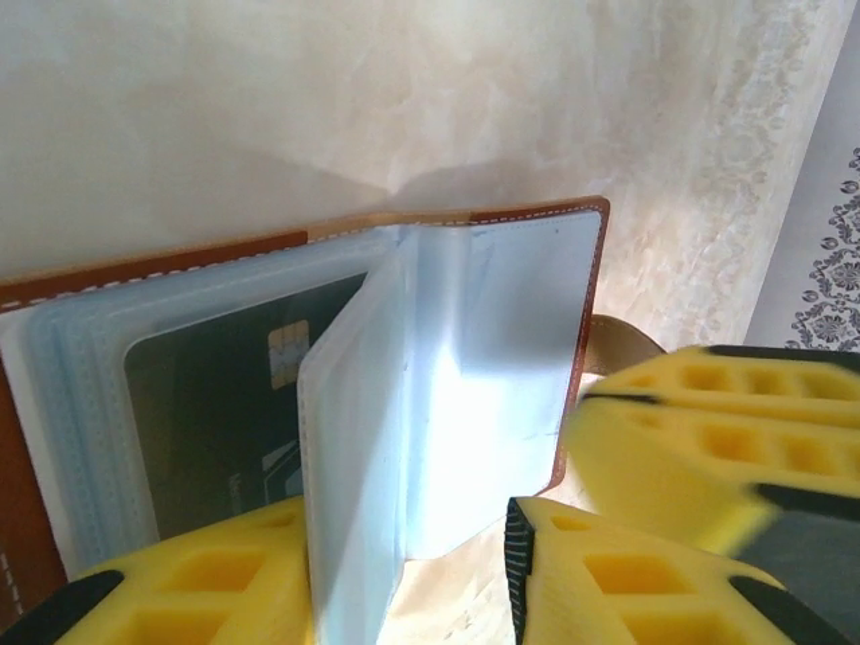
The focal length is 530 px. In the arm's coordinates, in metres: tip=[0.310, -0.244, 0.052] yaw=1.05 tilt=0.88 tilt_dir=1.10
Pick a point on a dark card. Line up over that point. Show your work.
Dark card: at (222, 417)
Going straight down, the gripper lands at: (377, 490)
Error right in the picture ≈ -0.020 m
Error up in the picture ≈ 0.019 m
Picture right, in the arm's axes = (cos(yaw), sin(yaw)) = (cos(1.05), sin(1.05)) = (0.498, 0.867)
Picture up, in the arm's axes = (-sin(yaw), cos(yaw)) = (-0.867, 0.498)
Move = error right * picture right + error up * picture up = -0.020 * (0.498, 0.867) + 0.019 * (-0.867, 0.498) = (-0.026, -0.008) m
Target = tip + move = (0.310, -0.244) + (-0.026, -0.008) = (0.284, -0.252) m
Distance to move = sqrt((-0.026)^2 + (-0.008)^2) = 0.027 m
Already lined up (within 0.02 m)? 0.027 >= 0.02, so no
